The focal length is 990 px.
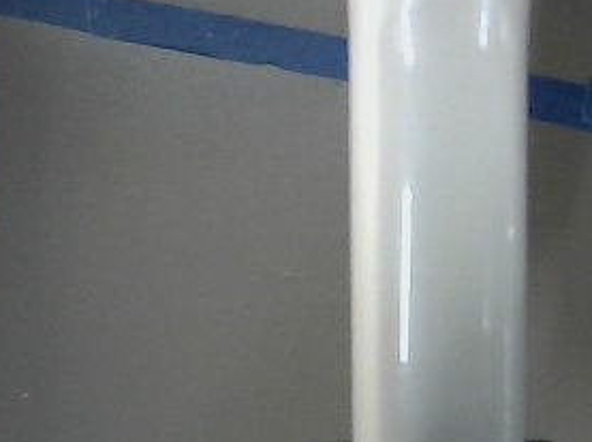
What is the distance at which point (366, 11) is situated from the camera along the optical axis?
129 mm

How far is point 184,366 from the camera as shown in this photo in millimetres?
251

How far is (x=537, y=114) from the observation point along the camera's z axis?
209mm

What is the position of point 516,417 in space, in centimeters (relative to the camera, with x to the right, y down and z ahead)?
(3.0, 2.7, 13.7)

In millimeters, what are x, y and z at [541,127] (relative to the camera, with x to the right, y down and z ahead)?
(53, -20, 210)

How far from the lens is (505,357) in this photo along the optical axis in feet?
0.440

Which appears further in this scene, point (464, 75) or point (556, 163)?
point (556, 163)

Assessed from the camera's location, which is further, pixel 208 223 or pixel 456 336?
pixel 208 223

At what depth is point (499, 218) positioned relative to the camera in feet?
0.430

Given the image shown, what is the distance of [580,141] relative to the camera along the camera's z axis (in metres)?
0.210

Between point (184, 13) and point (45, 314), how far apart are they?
0.086 meters

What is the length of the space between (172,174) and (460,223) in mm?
110

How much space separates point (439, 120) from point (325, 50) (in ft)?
0.282

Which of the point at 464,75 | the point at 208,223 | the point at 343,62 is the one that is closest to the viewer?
the point at 464,75

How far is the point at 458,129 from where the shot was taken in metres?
0.128

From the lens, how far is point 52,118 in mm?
226

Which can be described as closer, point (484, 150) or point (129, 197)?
point (484, 150)

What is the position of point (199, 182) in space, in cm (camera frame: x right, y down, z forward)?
(-2.2, -0.9, 22.8)

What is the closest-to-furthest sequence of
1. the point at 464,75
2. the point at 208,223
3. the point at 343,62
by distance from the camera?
the point at 464,75
the point at 343,62
the point at 208,223

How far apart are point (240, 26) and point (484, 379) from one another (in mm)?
105

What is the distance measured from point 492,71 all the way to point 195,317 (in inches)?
5.27

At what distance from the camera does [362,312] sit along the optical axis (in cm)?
13.7
